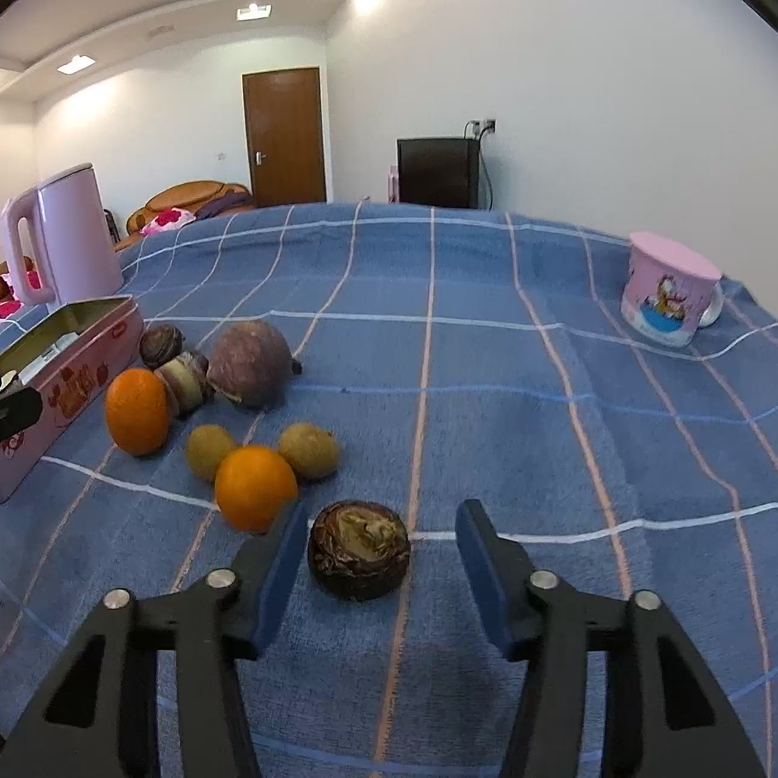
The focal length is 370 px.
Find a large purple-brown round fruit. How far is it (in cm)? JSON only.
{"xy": [249, 365], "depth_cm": 18.2}
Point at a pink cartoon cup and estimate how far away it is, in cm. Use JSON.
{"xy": [672, 285], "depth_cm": 22.9}
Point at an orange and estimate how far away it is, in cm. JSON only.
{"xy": [256, 482], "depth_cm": 13.1}
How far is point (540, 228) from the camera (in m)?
0.349
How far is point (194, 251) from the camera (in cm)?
42.0
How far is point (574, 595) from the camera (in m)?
0.066
